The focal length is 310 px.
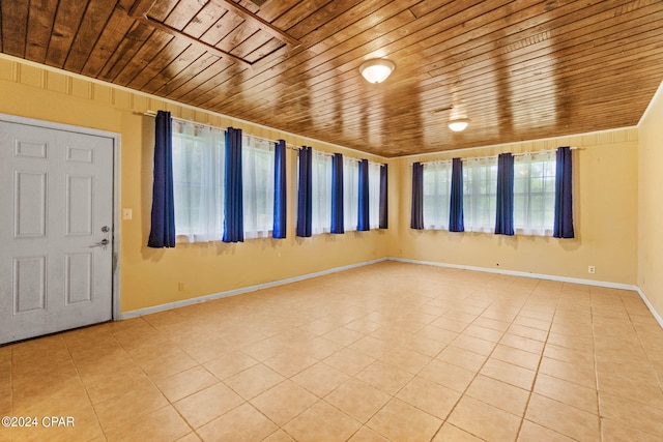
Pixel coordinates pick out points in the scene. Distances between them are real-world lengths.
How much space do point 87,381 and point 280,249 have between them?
3.28 metres

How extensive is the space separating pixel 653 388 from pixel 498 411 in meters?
1.32

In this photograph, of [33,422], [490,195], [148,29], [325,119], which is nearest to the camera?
[33,422]

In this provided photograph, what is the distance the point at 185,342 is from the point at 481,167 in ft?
20.5

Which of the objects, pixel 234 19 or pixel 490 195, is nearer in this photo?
pixel 234 19

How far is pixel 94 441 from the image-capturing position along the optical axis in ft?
5.69

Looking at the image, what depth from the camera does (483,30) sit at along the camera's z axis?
240 cm

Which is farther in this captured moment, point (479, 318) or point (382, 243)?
point (382, 243)

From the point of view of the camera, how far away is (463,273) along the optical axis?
6.38 metres

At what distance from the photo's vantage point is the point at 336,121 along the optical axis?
4.85 meters

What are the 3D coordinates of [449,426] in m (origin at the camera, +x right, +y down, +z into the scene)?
(0.72, 1.26, 1.88)

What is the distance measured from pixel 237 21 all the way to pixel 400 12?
47.3 inches

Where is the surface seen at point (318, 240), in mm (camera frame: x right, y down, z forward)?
(-259, 394, 6145)

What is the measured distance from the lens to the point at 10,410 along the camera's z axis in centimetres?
199

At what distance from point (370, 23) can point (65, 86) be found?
3228 millimetres

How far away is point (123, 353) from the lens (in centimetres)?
280

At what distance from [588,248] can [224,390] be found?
6.26m

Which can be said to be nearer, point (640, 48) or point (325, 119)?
point (640, 48)

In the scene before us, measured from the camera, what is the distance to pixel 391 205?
26.2ft

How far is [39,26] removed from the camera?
2416mm

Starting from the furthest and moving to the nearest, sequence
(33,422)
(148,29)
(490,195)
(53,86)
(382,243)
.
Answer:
(382,243) → (490,195) → (53,86) → (148,29) → (33,422)

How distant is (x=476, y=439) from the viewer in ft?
5.83

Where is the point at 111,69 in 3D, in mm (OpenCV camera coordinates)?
(-2256, -1550, 3145)
